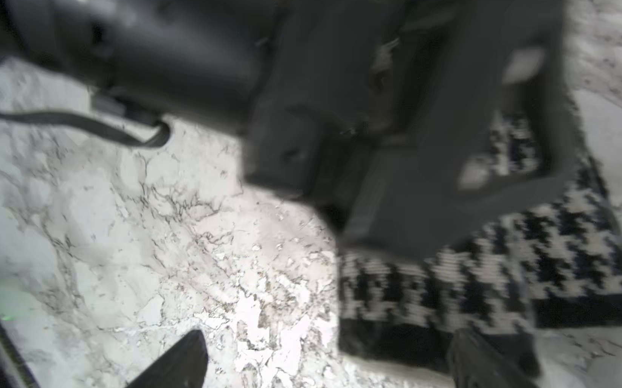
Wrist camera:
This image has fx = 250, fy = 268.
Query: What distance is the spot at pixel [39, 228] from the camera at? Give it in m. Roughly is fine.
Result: 0.28
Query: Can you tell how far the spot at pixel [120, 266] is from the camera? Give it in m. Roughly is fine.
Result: 0.25
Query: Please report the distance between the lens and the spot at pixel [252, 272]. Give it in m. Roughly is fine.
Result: 0.22
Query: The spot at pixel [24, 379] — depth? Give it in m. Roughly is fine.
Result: 0.24
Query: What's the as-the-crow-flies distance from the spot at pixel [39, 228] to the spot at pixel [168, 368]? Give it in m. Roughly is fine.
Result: 0.31
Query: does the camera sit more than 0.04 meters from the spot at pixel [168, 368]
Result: Yes.
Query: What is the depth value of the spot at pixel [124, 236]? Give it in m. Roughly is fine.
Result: 0.25
